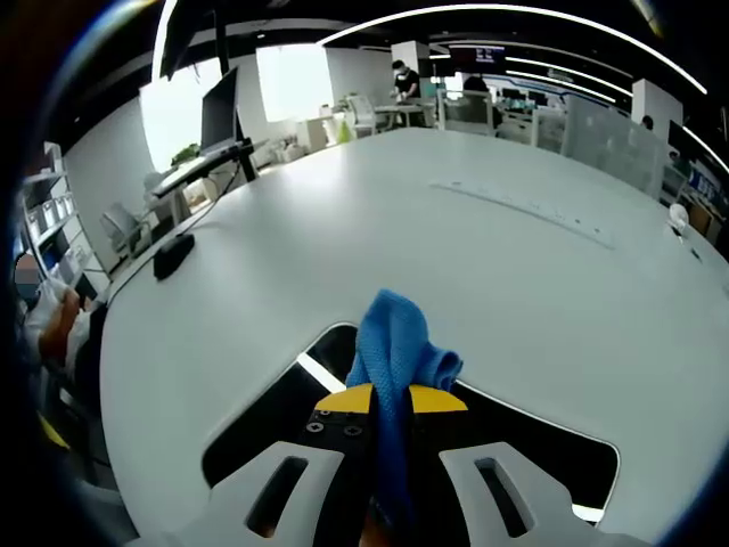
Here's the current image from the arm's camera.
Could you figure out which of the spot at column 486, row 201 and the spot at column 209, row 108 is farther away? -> spot at column 209, row 108
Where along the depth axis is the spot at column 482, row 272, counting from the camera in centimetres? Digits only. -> 19.5
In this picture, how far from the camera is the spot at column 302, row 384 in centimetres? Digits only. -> 13.4
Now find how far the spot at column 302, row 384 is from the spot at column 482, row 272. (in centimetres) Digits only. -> 16.5
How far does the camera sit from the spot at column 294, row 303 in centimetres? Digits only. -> 19.2
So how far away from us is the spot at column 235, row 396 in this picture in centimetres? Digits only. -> 13.1
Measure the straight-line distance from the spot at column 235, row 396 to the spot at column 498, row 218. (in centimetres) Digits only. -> 31.7
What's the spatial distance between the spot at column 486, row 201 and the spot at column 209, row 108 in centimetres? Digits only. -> 87.9
